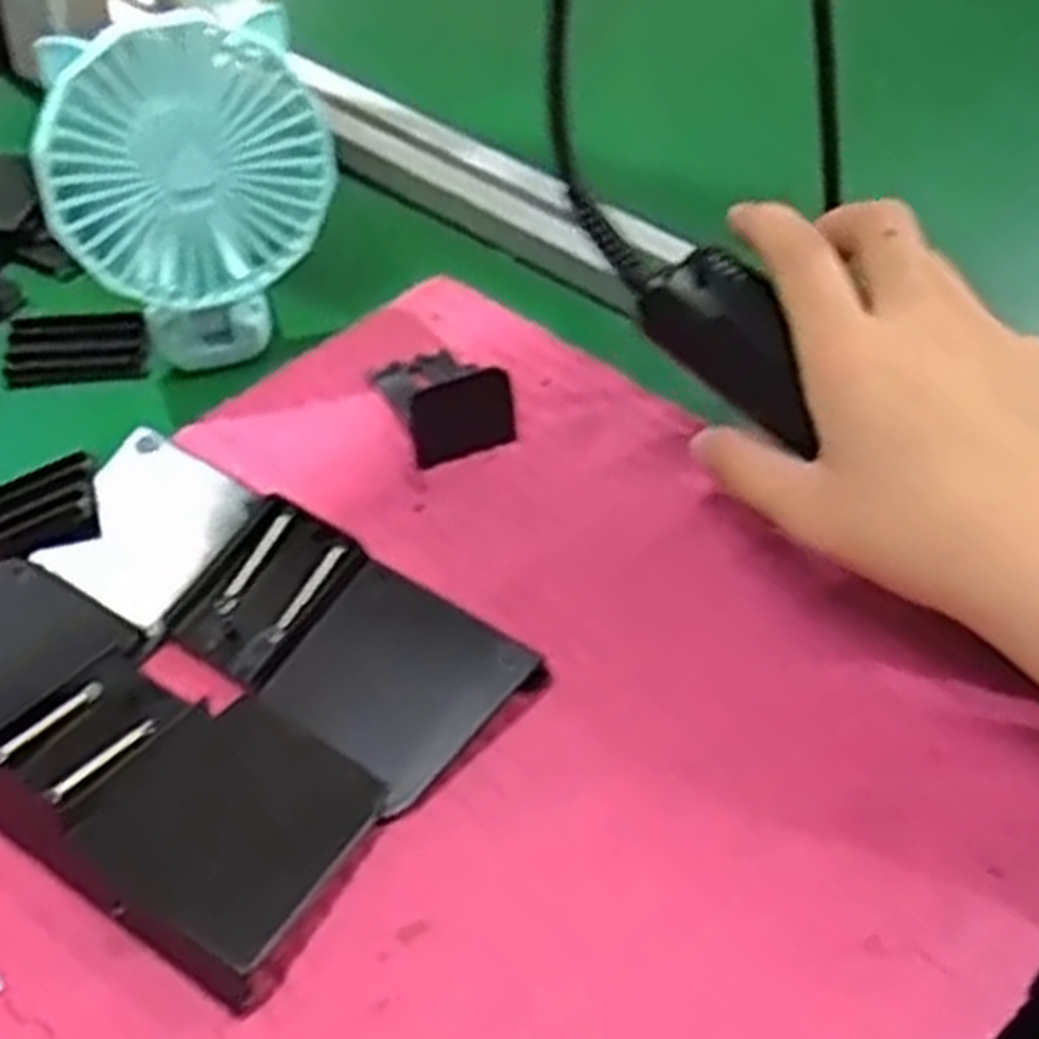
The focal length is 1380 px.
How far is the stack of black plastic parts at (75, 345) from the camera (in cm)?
54.7
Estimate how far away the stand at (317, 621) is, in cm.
43.9
